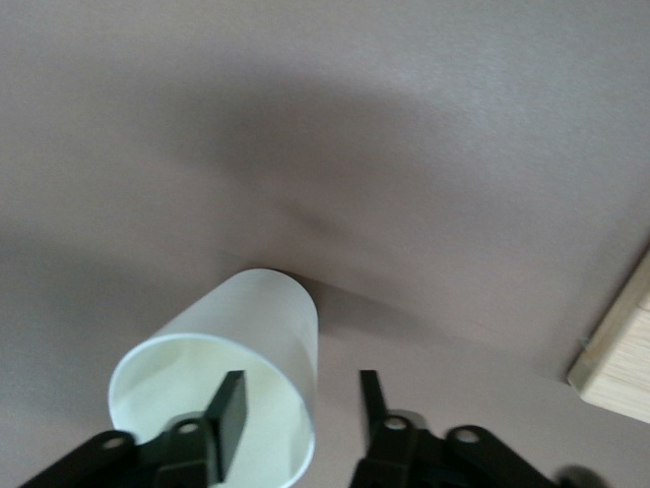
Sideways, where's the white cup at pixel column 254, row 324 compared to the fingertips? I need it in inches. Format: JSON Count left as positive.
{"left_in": 0.6}

